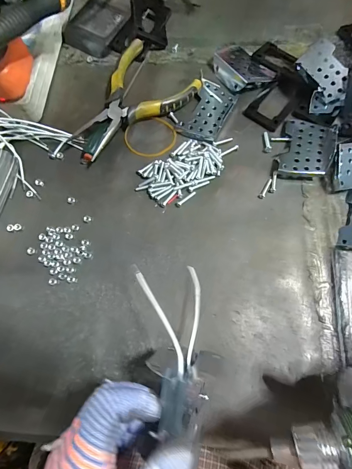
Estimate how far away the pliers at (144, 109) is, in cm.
33.2
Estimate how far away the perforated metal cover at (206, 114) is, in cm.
33.4
